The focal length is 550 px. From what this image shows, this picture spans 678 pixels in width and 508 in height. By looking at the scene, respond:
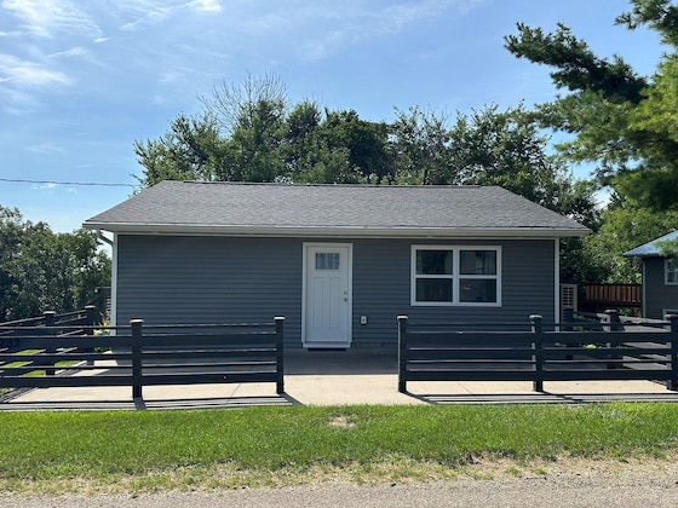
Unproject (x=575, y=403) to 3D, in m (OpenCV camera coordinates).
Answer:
(2.92, 1.85, 6.71)

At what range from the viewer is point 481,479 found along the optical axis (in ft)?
14.0

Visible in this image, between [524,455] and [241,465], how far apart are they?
7.98ft

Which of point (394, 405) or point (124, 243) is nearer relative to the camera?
point (394, 405)

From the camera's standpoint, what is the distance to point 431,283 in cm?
1129

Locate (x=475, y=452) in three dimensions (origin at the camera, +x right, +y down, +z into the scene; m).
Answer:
(1.19, 1.75, 4.76)

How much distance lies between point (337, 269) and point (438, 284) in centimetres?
212

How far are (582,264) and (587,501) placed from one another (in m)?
21.3

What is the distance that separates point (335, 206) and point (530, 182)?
1635 cm

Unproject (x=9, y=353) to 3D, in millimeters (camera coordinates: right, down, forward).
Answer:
(-4364, 1322, 7222)

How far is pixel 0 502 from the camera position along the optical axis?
3.86 m

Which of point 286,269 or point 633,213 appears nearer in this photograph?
point 633,213

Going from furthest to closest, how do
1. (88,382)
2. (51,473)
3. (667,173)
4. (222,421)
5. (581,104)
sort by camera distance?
(581,104) → (667,173) → (88,382) → (222,421) → (51,473)

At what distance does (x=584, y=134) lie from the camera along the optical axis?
30.1 ft

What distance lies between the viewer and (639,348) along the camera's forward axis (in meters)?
7.63

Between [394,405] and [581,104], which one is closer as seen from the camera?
[394,405]

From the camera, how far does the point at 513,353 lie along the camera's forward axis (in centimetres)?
741

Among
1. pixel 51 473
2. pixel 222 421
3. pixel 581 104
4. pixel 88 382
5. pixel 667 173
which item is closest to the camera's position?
pixel 51 473

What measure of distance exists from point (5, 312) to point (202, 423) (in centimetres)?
3494

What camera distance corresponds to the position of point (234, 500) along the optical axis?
389 centimetres

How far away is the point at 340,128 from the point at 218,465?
32353 millimetres

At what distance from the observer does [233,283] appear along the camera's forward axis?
11071mm

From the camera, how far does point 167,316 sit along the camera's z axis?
35.9 feet
